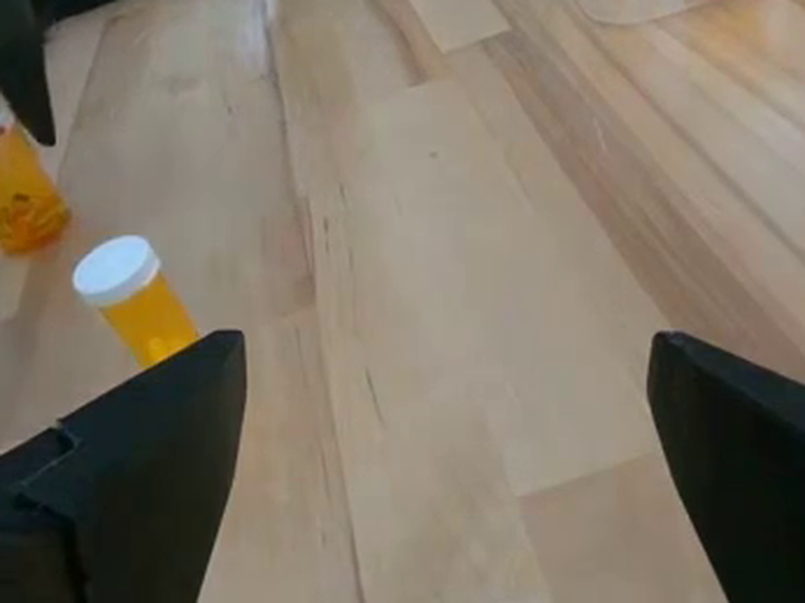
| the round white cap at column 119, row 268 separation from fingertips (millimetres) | 161 |
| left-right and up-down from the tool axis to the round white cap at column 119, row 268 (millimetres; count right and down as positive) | [-95, 40] |
